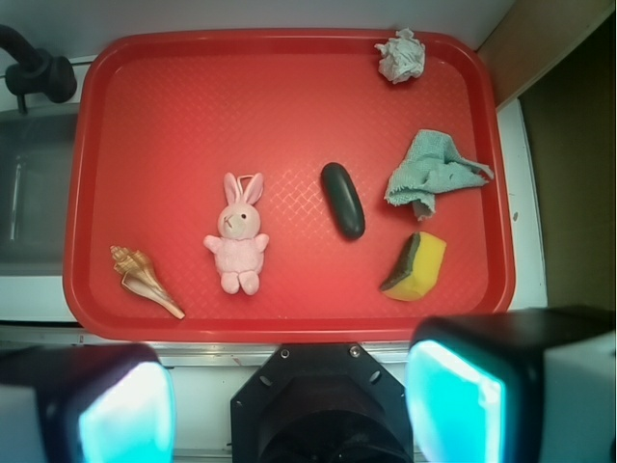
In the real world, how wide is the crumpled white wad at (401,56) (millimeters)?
45 mm
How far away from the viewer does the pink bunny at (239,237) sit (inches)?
10.2 in
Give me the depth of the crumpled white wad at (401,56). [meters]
0.291 m
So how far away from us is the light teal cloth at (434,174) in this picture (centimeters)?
26.6 cm
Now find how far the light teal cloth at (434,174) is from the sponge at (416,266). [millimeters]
80 mm
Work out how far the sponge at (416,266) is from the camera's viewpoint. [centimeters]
25.7 cm
